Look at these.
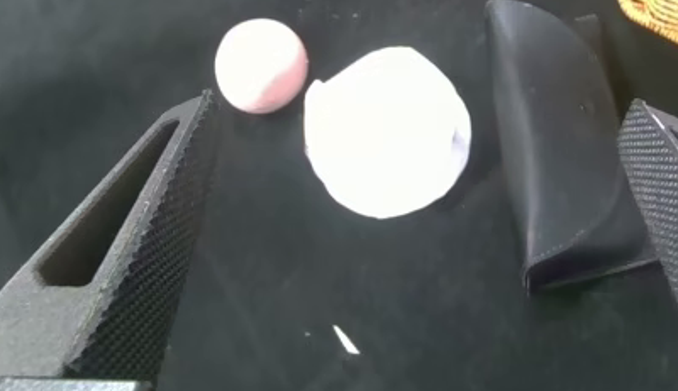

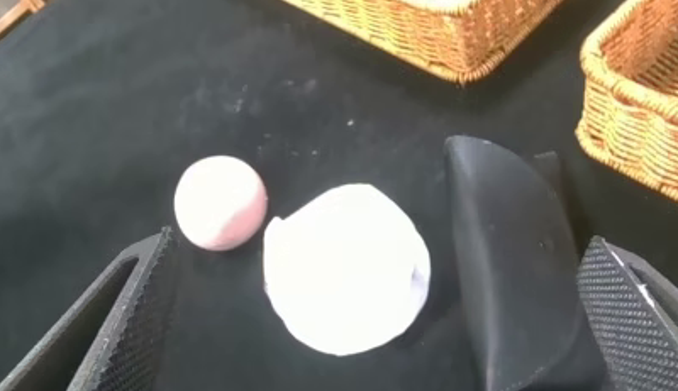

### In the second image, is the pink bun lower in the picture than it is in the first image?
yes

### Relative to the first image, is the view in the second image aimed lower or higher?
higher

